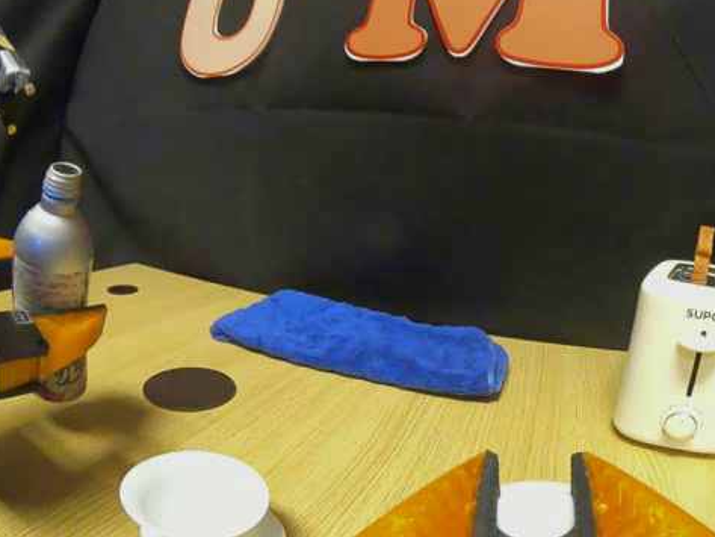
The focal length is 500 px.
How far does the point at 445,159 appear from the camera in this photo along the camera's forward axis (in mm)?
586

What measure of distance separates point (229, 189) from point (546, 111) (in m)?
0.505

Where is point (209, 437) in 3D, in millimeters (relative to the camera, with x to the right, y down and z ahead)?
(-138, 159, 383)

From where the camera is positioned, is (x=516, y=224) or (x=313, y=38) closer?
(x=516, y=224)

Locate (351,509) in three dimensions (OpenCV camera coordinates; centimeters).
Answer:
(-1.8, 18.4, 29.8)

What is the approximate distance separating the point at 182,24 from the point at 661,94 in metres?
0.819

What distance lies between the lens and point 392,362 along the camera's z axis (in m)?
0.523

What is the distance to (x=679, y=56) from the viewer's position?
403 mm

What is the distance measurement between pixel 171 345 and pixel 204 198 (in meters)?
0.324

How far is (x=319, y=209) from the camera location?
0.697 metres

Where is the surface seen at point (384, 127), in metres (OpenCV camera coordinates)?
(0.028, -0.207, 0.615)

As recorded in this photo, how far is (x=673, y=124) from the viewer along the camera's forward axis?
0.434 metres

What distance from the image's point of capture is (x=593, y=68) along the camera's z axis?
458 millimetres

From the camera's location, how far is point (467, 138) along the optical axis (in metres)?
0.564

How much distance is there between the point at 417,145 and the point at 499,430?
399 mm

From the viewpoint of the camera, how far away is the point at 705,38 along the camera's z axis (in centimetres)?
38.0

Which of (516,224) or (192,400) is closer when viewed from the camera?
(192,400)

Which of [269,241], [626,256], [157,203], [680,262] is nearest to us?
[680,262]

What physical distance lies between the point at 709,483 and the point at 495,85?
1.741ft

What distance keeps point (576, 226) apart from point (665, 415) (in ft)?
0.954

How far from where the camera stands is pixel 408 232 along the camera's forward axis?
2.102 feet

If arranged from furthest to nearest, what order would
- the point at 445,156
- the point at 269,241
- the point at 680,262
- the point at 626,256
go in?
the point at 269,241, the point at 445,156, the point at 626,256, the point at 680,262

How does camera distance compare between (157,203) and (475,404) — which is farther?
(157,203)
